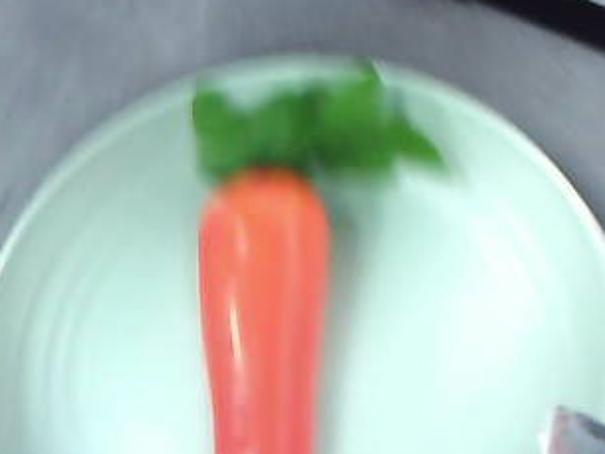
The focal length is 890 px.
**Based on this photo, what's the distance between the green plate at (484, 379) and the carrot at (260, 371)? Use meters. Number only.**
0.071

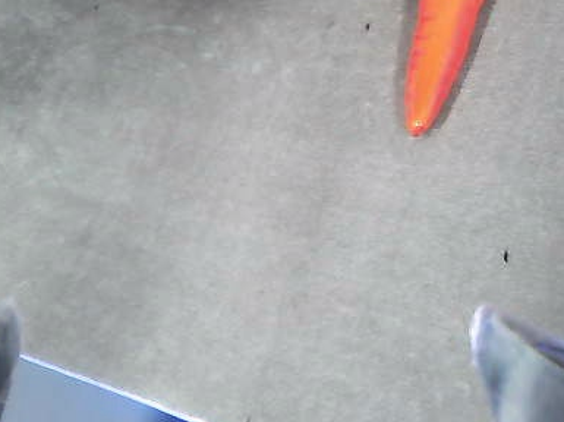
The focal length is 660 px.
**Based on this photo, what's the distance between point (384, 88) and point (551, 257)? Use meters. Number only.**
0.134

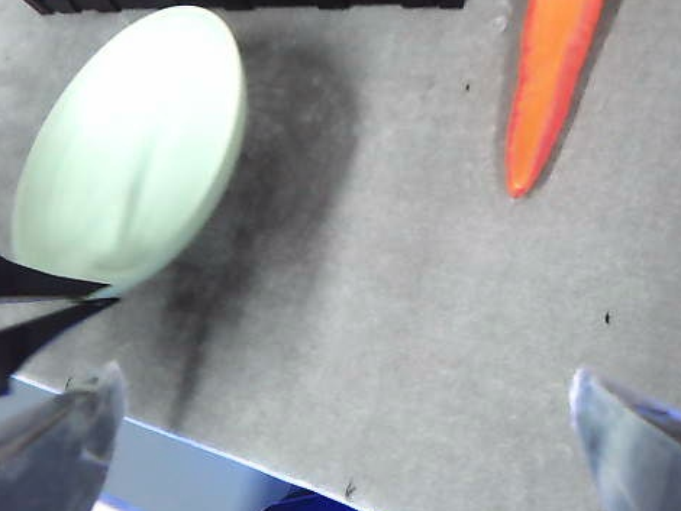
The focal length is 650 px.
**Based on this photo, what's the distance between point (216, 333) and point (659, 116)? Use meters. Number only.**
0.287

